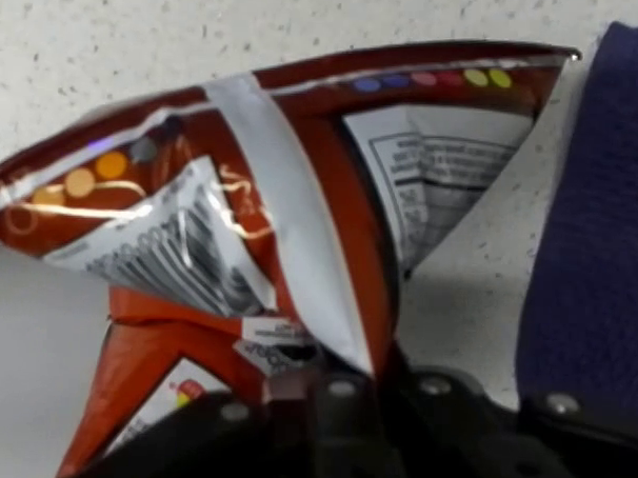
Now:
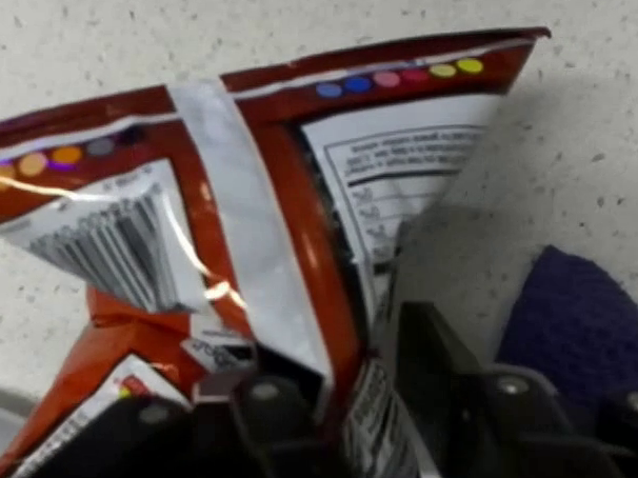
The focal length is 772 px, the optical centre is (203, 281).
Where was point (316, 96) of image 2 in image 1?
moved
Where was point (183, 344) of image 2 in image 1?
moved
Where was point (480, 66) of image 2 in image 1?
moved
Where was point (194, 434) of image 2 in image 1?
on the gripper
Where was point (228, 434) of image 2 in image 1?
on the gripper
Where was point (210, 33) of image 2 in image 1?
out of view
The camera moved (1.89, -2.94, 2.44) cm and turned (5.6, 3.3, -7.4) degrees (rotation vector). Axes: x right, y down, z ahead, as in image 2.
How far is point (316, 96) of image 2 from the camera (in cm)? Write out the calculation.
Same point in image 1: it moved, so can't triangulate
Depth ≈ 14.6 cm
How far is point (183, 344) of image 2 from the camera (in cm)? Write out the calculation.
Same point in image 1: it moved, so can't triangulate
Depth ≈ 15.6 cm
